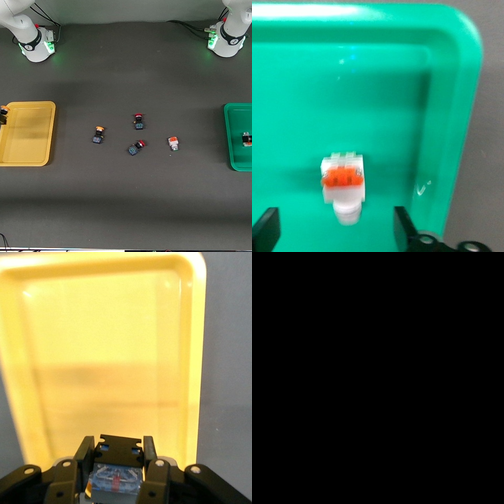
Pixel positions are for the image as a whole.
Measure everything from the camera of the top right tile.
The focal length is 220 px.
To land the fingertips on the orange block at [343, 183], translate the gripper 0.00 metres right, 0.02 metres up and 0.03 metres forward.
